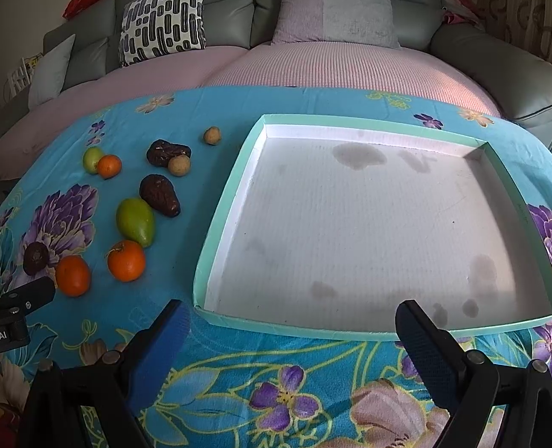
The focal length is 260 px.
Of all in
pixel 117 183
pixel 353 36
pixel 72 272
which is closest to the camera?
pixel 72 272

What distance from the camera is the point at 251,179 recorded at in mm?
255

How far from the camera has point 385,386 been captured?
0.128 metres

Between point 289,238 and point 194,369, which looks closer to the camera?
point 194,369

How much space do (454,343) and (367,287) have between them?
0.109m

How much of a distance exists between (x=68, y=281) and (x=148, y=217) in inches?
3.90

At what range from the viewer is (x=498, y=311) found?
5.64 inches

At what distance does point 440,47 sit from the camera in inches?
24.59

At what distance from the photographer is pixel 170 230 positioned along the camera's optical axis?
0.227 metres

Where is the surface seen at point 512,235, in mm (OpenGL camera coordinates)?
(236, -10, -182)

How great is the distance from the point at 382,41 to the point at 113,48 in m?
1.212

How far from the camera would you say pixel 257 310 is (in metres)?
0.173

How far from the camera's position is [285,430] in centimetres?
11.7

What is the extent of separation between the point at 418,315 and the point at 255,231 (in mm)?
151

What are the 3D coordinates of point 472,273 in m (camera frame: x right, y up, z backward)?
(0.161, -0.040, -0.168)

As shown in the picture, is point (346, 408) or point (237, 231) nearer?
point (346, 408)

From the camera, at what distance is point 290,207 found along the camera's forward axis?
0.749 feet

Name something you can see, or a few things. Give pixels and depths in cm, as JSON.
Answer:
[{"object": "teal tray", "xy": [224, 231], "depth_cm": 20.4}]
